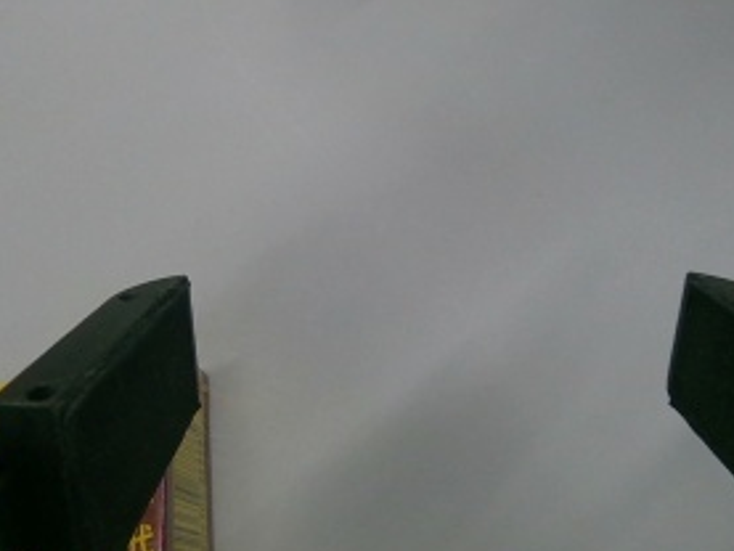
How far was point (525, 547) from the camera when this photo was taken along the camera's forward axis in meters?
0.12

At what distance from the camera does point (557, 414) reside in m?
0.14

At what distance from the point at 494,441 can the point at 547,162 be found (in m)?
0.09

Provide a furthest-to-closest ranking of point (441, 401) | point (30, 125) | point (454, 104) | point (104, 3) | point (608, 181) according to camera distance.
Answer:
point (104, 3) > point (30, 125) > point (454, 104) > point (608, 181) > point (441, 401)

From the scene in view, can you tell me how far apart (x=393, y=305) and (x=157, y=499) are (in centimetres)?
7.5

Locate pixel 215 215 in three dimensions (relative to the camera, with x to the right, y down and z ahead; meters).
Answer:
(-0.050, -0.020, 0.192)

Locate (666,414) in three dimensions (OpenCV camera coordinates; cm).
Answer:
(6.9, 3.2, 13.2)

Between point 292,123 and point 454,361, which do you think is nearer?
point 454,361

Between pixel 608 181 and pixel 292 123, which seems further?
pixel 292 123

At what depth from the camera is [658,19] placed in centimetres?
19.4

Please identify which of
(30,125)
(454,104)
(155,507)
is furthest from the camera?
(30,125)

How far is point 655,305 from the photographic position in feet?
0.48

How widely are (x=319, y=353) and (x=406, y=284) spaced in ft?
0.10

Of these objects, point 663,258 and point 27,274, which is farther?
point 27,274

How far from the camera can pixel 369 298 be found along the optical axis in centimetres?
16.4

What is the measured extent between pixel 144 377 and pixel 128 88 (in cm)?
19.5

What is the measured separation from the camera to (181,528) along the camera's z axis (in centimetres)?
12.6

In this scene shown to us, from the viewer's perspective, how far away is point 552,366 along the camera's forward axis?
0.469ft

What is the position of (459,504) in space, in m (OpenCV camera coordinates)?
(0.021, 0.052, 0.132)

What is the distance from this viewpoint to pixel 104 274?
0.622ft

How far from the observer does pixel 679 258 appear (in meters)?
0.15

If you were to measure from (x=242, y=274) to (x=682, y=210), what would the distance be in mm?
128

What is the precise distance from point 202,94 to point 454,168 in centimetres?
10.9
